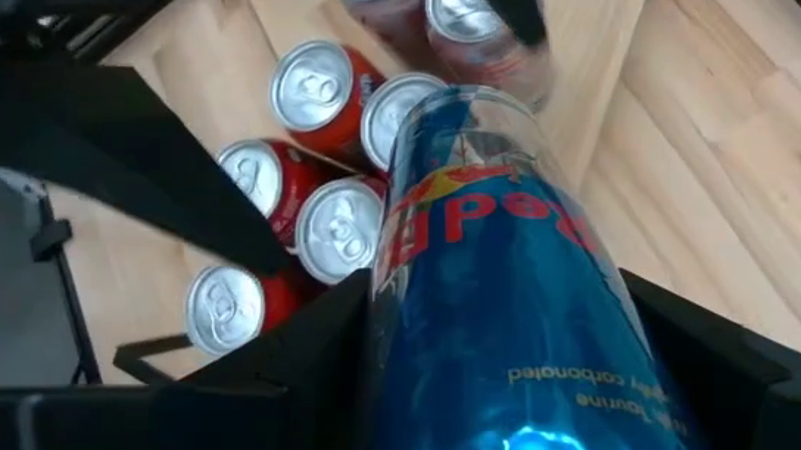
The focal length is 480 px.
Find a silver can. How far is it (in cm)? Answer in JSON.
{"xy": [407, 88], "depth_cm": 24.9}
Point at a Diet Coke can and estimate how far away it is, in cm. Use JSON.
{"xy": [482, 53], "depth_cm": 24.9}
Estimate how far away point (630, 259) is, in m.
0.360
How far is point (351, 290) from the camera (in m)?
0.092
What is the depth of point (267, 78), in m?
0.484
